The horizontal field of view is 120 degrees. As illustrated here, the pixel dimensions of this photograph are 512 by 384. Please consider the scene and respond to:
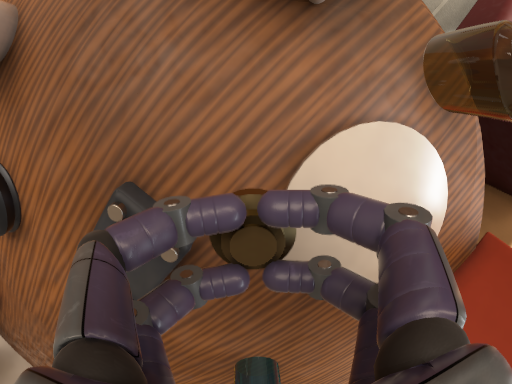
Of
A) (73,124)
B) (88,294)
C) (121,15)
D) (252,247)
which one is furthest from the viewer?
(73,124)

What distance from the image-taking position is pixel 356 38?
0.588 ft

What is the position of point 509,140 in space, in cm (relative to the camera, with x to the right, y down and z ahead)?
(68.6, -13.9, 39.5)

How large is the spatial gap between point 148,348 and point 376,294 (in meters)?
0.105

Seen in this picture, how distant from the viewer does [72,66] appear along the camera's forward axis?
0.174 metres

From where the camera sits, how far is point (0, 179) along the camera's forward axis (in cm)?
19.1

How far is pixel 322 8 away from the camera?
170 mm

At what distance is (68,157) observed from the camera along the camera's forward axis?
20.5 centimetres

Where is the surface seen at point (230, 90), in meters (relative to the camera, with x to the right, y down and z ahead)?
(-0.022, -0.086, 0.194)

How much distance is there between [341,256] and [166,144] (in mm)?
205

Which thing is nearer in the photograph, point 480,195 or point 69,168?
point 69,168

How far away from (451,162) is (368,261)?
6.09 inches

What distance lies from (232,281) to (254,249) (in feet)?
0.072

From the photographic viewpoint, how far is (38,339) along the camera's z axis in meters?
0.328

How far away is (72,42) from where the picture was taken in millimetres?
165

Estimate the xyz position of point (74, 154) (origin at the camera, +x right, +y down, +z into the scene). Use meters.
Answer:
(-0.190, -0.039, 0.205)

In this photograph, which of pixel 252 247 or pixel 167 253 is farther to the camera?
pixel 167 253

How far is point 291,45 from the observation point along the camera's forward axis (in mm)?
182

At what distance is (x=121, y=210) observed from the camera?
0.186 meters

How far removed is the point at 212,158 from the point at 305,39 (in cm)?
13.5

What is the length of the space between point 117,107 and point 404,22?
11.51 inches

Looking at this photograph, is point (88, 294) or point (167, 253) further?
point (167, 253)

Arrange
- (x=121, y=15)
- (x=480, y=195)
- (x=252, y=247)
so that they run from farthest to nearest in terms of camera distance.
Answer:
(x=480, y=195)
(x=121, y=15)
(x=252, y=247)
